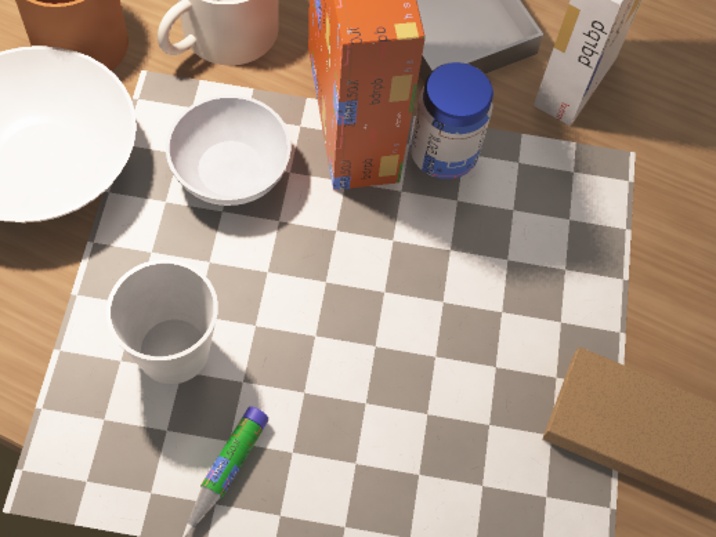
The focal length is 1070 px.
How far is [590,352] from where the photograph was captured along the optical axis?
85.1cm

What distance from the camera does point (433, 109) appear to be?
0.861m

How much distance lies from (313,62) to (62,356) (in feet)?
1.124

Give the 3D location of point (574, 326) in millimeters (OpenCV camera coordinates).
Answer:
(179, 48, 885)

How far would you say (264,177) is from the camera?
36.36 inches

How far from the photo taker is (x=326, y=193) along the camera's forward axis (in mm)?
928

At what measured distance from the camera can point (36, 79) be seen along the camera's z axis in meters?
0.935

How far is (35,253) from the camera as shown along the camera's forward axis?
888 millimetres

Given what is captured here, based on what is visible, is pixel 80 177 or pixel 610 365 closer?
pixel 610 365

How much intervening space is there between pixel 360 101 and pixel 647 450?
346 mm

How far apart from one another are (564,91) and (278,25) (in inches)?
10.69

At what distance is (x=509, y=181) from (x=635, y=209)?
11.3cm

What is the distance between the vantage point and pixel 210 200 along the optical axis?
88.0 centimetres

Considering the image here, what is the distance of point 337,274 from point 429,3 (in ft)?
0.990

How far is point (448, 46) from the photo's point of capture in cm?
100.2

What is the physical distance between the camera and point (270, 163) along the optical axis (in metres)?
0.927

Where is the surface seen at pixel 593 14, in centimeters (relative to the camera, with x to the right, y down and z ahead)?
(18.7, -20.2, 84.7)

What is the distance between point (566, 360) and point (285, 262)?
24.5 cm

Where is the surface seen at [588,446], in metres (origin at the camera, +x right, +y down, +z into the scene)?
(0.176, 0.136, 0.817)
